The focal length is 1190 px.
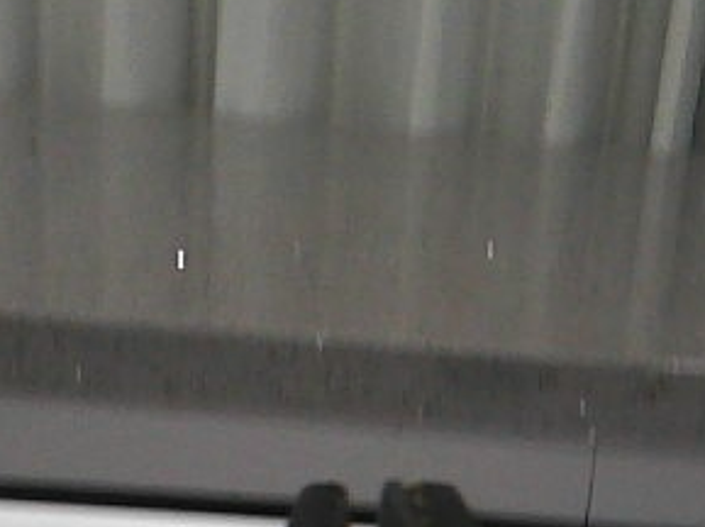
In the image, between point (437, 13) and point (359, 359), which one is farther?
point (437, 13)

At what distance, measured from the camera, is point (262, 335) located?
1.900 ft

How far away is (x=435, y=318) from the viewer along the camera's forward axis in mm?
620

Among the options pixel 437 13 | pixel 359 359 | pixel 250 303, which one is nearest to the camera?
pixel 359 359

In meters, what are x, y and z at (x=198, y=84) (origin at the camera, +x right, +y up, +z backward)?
(-0.152, 0.178, -1.198)

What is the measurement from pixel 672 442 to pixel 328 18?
0.71m

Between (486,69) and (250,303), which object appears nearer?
(250,303)

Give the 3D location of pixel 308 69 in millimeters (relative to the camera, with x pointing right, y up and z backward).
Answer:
(-43, 191, -1189)

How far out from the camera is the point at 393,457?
0.59 metres

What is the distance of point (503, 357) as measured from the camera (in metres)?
0.57

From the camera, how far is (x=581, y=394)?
1.895ft

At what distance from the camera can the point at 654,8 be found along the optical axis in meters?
1.13

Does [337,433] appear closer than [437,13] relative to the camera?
Yes

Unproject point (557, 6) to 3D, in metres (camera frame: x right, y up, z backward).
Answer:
(0.191, 0.239, -1.117)

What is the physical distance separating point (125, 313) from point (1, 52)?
0.66 metres

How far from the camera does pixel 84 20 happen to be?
116.9 centimetres

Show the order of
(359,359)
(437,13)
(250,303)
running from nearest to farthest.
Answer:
(359,359) → (250,303) → (437,13)

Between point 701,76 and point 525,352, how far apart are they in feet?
2.17

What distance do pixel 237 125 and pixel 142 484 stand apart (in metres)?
0.58

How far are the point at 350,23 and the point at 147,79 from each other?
205 mm

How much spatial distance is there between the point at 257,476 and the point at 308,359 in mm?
68

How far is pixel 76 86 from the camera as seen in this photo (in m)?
1.19

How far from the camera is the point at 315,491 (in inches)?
4.98
